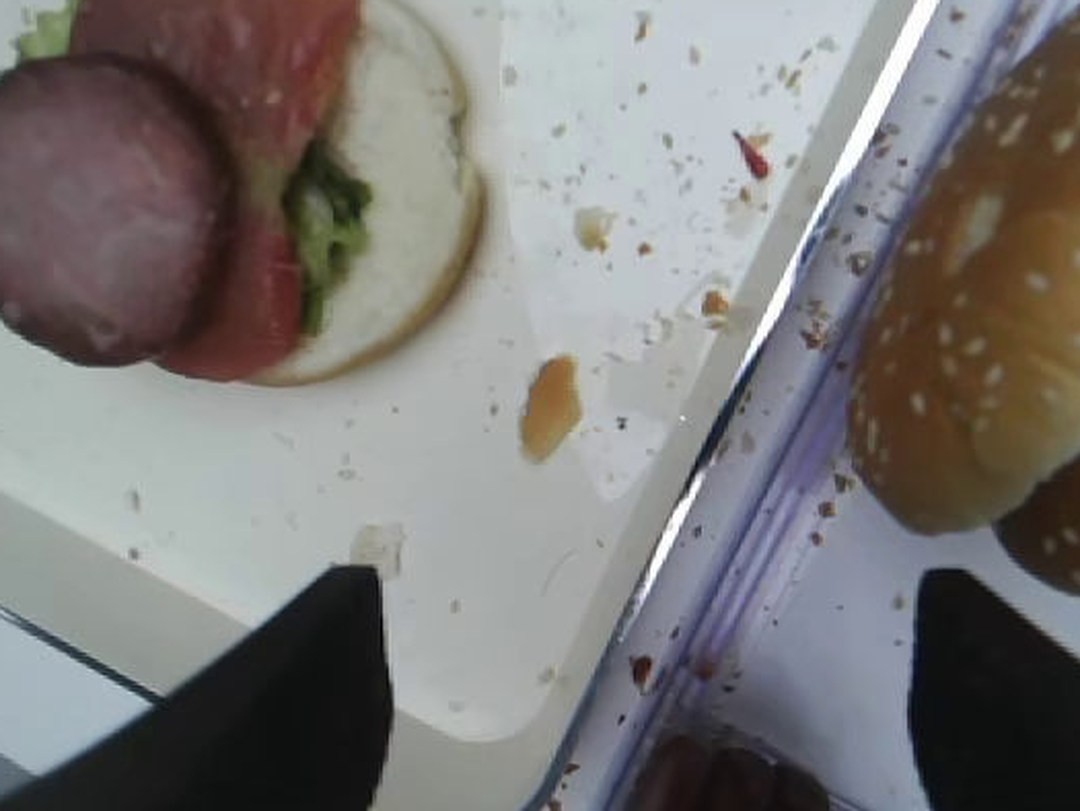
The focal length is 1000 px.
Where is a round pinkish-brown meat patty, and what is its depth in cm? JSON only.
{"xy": [108, 167], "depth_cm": 18.3}
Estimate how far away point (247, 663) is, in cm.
9.3
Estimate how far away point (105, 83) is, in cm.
18.3
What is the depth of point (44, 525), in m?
0.241
